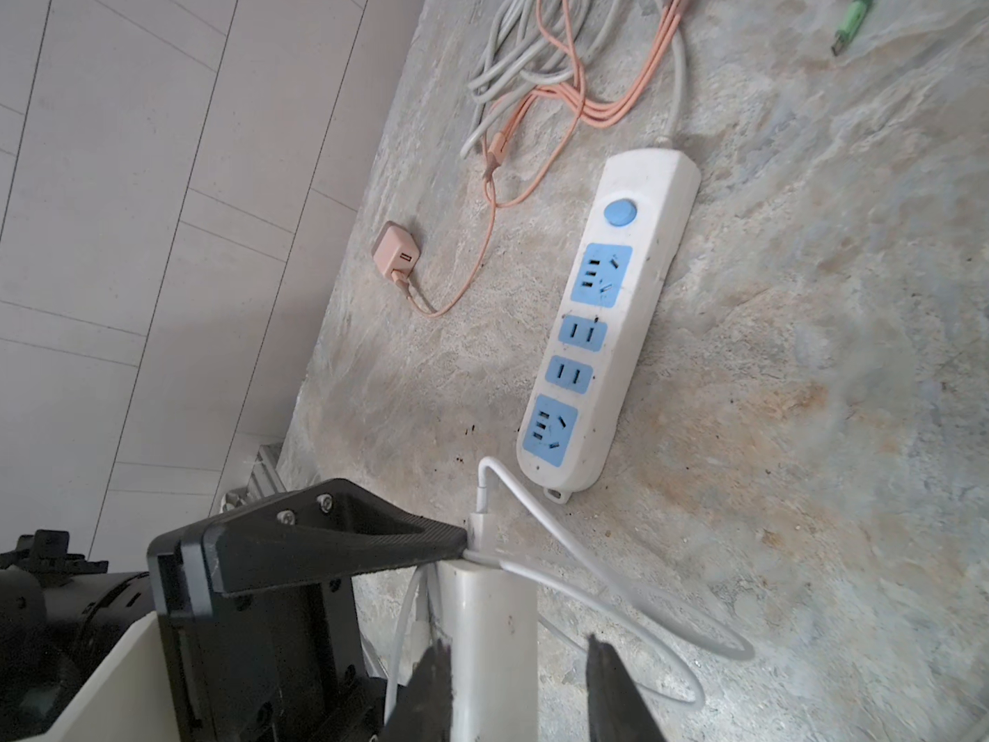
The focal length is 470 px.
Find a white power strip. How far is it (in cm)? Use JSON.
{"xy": [651, 178], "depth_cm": 25.9}
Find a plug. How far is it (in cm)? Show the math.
Position in the image: (396, 254)
Edge pixels: (382, 275), (407, 230)
Span in pixels = sqrt((407 - 382)^2 + (275 - 230)^2) = 51 px
Actual span: about 4.8 cm
Depth = focal length * actual span / span in pixels = 470 * 4.8 / 51 = 44.2 cm
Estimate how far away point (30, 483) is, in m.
0.556
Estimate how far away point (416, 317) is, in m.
0.462
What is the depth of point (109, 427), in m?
0.583
